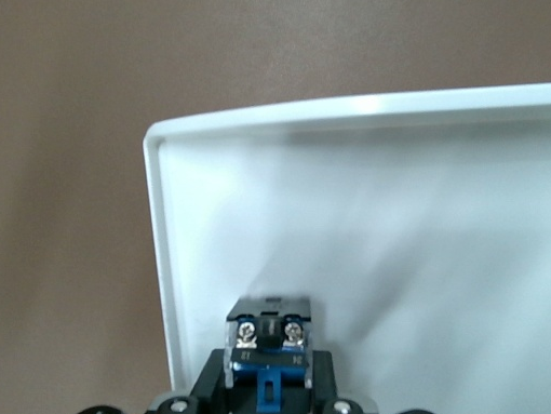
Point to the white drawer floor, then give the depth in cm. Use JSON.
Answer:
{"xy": [439, 266], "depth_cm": 17.8}

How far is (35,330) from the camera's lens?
1.186 feet

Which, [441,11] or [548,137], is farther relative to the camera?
[441,11]

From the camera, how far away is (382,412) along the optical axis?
0.181 meters

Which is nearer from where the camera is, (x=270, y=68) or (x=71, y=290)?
(x=270, y=68)

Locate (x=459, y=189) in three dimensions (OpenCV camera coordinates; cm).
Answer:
(7.8, -0.7, 17.2)

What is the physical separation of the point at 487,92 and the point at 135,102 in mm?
249

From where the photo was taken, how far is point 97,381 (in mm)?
360

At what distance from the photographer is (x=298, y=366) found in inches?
5.35

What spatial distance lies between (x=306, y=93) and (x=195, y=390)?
0.225 metres

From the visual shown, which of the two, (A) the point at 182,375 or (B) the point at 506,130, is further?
(A) the point at 182,375

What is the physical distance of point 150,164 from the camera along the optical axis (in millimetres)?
176

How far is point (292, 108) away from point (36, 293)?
0.983ft

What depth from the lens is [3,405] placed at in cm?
37.8

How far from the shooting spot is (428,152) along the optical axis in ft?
0.560

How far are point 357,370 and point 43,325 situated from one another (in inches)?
11.62

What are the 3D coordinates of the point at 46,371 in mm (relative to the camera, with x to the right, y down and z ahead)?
(-198, 143, 366)

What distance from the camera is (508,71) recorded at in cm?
27.8
